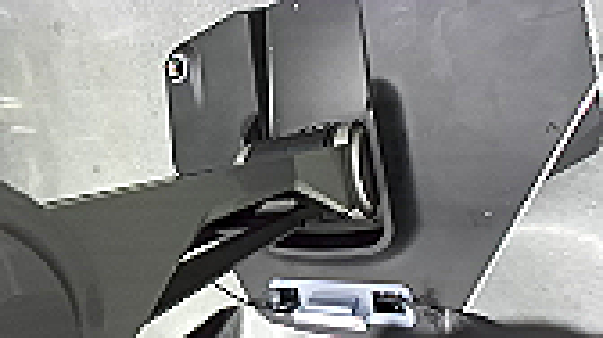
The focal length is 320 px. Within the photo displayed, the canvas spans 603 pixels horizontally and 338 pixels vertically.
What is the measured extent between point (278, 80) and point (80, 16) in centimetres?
108.2

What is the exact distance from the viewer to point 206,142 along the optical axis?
1.991ft

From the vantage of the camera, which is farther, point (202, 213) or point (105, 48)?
point (105, 48)

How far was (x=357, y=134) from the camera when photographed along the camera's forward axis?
14.51 inches

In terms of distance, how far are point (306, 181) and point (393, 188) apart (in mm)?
151

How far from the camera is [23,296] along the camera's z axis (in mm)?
109

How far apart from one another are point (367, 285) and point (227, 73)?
416 mm

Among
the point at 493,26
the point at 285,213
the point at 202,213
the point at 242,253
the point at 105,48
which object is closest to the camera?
the point at 202,213

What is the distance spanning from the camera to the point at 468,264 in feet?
1.24

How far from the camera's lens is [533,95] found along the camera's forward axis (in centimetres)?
34.4

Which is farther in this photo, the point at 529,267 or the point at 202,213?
the point at 529,267

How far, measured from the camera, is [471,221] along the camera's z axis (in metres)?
0.38

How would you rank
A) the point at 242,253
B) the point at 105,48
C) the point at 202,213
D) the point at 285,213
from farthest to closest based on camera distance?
the point at 105,48, the point at 285,213, the point at 242,253, the point at 202,213

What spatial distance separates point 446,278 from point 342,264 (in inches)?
5.29

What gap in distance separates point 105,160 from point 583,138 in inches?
55.84

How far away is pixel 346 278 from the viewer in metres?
0.46

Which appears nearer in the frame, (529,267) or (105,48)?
(529,267)

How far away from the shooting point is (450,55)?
0.38 metres

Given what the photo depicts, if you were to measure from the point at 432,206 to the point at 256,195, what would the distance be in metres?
0.24

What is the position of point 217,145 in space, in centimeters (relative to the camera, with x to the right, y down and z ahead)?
(-15.2, -4.2, 59.2)

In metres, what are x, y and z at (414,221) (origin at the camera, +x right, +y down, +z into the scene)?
(0.141, 0.065, 0.402)

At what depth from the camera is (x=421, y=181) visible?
1.299ft

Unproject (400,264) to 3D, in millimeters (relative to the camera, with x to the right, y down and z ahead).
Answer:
(128, 123, 416)
